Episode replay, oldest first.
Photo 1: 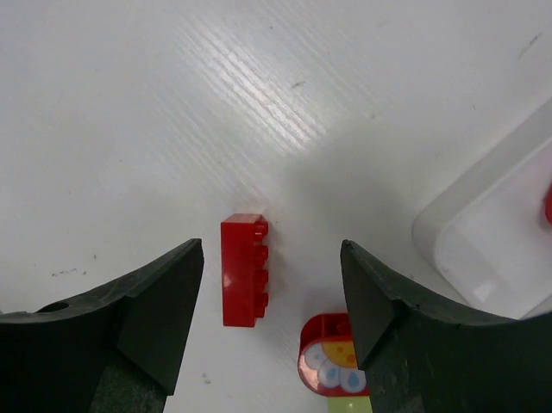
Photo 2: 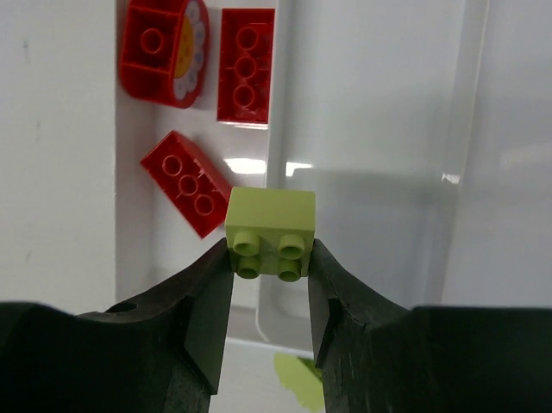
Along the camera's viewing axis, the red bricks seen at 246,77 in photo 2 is 19.9 cm out.
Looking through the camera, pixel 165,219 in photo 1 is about 22.9 cm away.
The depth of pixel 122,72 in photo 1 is 21.8 cm.
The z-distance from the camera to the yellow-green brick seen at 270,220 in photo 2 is 12.1 cm.
